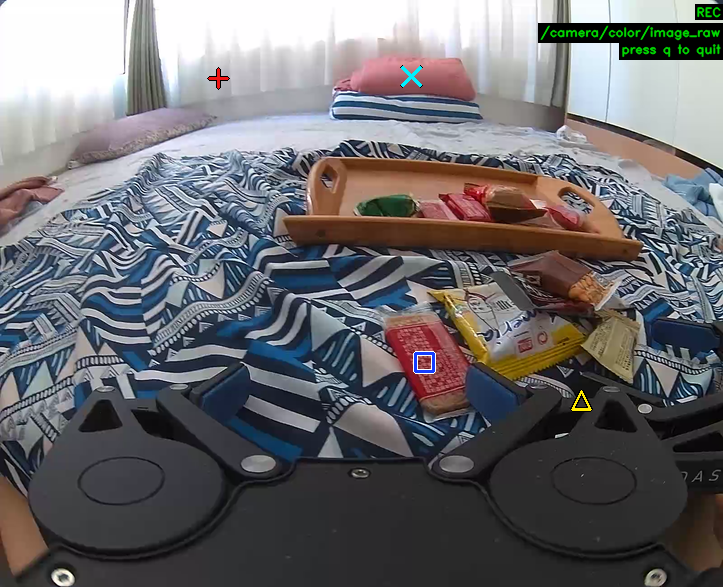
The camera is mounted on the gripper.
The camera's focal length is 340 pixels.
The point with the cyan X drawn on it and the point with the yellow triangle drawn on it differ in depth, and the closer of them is the point with the yellow triangle drawn on it.
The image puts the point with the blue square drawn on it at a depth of 16.3 cm.
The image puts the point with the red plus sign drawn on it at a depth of 139.2 cm.
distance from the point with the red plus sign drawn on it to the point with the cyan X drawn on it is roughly 98.7 cm
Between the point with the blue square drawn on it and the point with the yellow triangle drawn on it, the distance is 8.9 cm.
